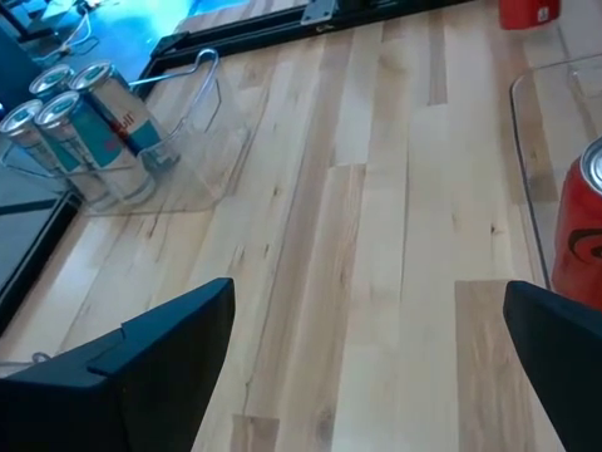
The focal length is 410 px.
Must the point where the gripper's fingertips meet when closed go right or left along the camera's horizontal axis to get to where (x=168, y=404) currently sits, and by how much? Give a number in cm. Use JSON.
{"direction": "left", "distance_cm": 4.3}

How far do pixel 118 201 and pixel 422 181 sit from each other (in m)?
0.372

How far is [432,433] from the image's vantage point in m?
0.267

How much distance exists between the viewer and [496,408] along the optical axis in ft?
0.857

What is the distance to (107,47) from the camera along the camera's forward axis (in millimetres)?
3179

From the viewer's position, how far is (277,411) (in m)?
0.315

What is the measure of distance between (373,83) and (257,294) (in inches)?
12.22

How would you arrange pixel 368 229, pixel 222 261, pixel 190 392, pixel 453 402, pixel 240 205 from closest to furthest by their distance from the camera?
1. pixel 190 392
2. pixel 453 402
3. pixel 368 229
4. pixel 222 261
5. pixel 240 205

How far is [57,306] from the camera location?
475 mm

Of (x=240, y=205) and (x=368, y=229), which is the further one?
(x=240, y=205)

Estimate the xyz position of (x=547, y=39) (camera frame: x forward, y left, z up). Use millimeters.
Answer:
(454, -290, 220)

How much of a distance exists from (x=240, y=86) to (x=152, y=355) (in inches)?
24.02

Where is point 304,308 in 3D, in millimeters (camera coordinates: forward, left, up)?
(361, -4, -73)

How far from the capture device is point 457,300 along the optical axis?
314mm

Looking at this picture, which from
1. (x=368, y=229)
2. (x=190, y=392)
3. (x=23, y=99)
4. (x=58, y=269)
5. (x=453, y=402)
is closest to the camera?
(x=190, y=392)

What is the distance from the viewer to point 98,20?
3658 mm

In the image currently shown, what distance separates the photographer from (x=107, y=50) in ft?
10.305

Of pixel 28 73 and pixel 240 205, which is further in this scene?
pixel 28 73

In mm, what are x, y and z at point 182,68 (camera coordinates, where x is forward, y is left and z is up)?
(731, 206, 276)

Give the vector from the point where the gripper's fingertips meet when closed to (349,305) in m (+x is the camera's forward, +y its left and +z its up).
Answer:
(0.238, -0.023, -0.048)

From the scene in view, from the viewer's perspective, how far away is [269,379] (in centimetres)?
33.3

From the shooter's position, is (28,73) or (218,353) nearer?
(218,353)

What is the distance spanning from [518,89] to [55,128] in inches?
19.42

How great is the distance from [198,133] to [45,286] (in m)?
0.270

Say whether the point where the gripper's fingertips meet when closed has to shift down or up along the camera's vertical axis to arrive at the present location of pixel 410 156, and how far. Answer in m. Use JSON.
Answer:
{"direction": "up", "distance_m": 0.094}

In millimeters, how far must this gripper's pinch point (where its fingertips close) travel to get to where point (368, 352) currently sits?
226

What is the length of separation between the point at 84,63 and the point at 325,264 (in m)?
3.412
